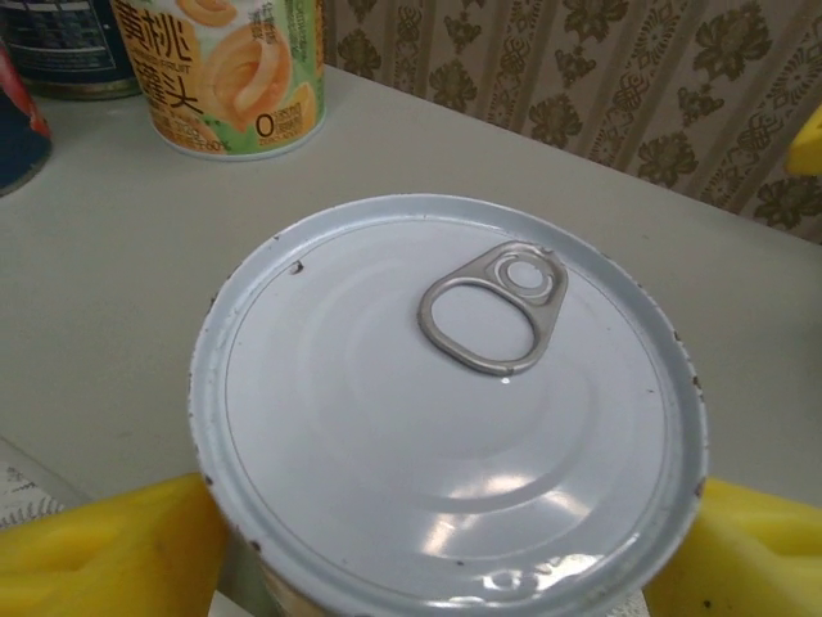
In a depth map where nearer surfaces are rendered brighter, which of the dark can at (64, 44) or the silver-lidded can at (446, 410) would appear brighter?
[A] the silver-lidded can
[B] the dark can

A

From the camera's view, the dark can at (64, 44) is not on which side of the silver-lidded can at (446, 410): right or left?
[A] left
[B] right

B

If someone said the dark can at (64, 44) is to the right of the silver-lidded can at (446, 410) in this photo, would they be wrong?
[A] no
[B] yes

B

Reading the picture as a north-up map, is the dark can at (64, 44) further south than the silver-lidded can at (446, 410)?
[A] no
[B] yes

A

